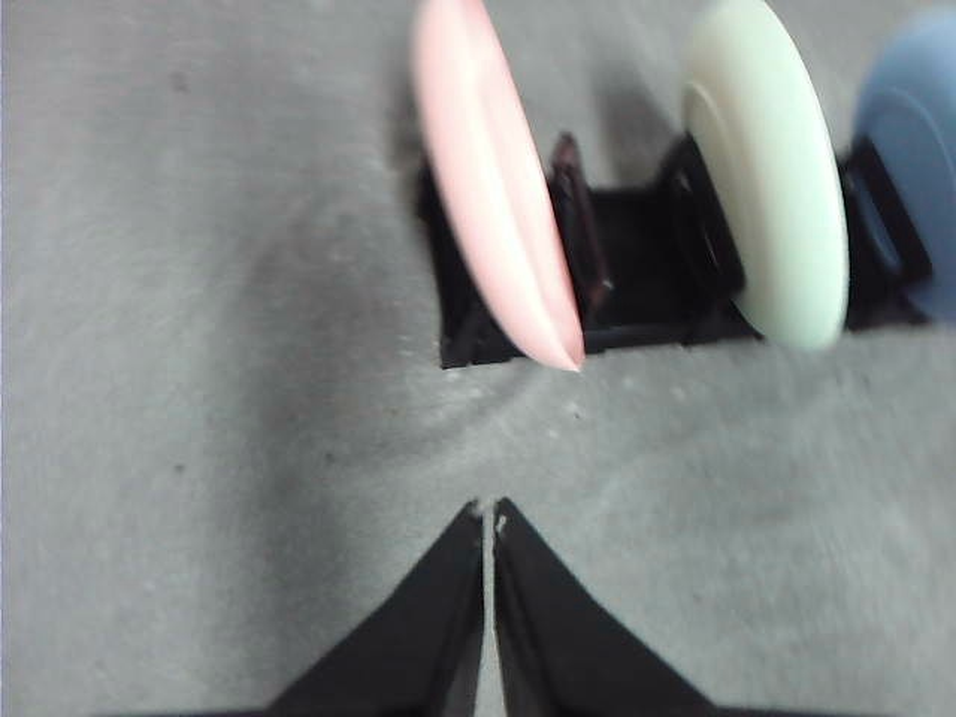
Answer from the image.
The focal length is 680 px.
Query: Calculate the gripper-frame translation, excluding approach, that aligns the gripper with the green plate at pixel column 770, row 179.
(A) right: 12.4 cm, then up: 4.0 cm (B) right: 12.4 cm, then down: 4.0 cm (C) left: 12.4 cm, then up: 4.0 cm (D) left: 12.4 cm, then down: 4.0 cm
Result: A
Query: If I want the fingers aimed exactly at the blue plate at pixel column 911, row 179, how do I shift them without going forward?
(A) left: 25.5 cm, then down: 2.8 cm (B) left: 25.5 cm, then up: 2.8 cm (C) right: 25.5 cm, then up: 2.8 cm (D) right: 25.5 cm, then down: 2.8 cm
Result: C
Query: What's the approach-axis offset to the blue plate at pixel column 911, row 179 from the fingertips?
(A) 151.6 cm (B) 330.0 cm (C) 32.0 cm (D) 69.6 cm
Result: C
Query: Should the end effector go left or right so it's aligned with the rack at pixel column 657, row 292?
(A) left (B) right
Result: B
Query: How far are the gripper fingertips from the pink plate at pixel column 493, row 179?
(A) 16.8 cm (B) 8.0 cm
Result: A
